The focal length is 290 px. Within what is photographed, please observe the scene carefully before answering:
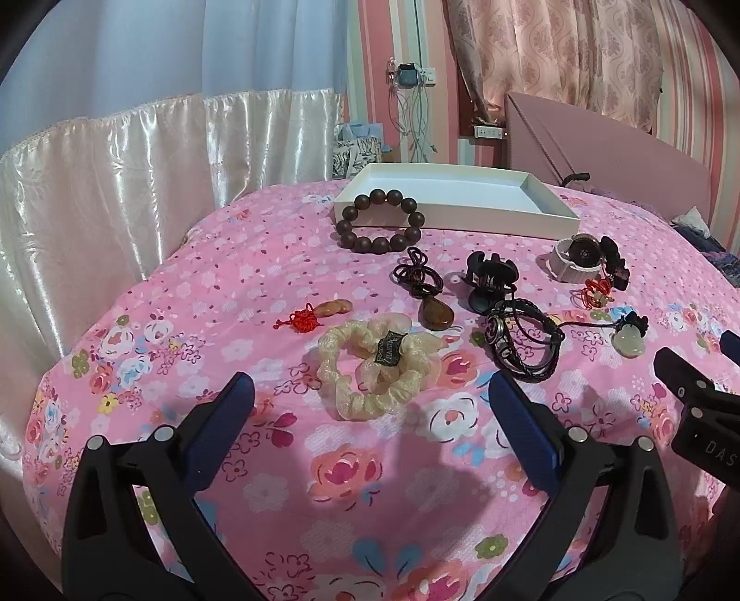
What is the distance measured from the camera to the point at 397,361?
17.5 cm

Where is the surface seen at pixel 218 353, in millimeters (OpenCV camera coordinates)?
(-119, 46, 202)

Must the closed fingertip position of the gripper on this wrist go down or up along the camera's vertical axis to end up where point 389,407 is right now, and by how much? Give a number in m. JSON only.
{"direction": "down", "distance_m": 0.024}

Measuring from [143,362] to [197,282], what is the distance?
0.10 m

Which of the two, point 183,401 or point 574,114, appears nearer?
point 183,401

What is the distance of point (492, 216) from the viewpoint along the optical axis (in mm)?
321

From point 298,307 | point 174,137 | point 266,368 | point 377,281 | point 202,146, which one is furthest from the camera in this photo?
point 202,146

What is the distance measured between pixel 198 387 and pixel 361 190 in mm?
410

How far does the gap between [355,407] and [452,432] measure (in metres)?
0.06

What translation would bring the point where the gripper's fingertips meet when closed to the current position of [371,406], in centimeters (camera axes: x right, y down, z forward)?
(0.2, 2.5, 1.4)

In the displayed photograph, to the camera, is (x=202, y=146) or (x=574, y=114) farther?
(x=574, y=114)

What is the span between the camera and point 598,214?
38.1 cm

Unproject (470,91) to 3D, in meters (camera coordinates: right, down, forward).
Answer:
(0.479, -0.965, 1.044)

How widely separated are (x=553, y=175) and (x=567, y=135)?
9.65 inches

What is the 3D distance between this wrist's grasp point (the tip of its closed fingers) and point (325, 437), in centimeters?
5.5

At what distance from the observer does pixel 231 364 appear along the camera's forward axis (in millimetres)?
193

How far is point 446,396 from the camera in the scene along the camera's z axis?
0.538 ft

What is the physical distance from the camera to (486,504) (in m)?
0.11

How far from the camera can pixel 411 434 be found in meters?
0.15

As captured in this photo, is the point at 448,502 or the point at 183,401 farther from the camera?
the point at 183,401

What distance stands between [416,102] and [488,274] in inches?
51.31

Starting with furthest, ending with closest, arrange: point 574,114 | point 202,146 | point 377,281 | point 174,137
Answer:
point 574,114 → point 202,146 → point 174,137 → point 377,281

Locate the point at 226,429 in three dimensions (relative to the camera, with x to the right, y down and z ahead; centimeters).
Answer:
(-4.8, 4.5, 8.0)

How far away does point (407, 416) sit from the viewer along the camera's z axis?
0.511 feet

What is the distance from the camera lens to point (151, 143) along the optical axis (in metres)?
0.27

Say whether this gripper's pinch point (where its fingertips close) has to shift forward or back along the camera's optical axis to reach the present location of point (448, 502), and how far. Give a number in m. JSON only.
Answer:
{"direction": "back", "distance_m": 0.020}

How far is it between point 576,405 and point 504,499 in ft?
0.26
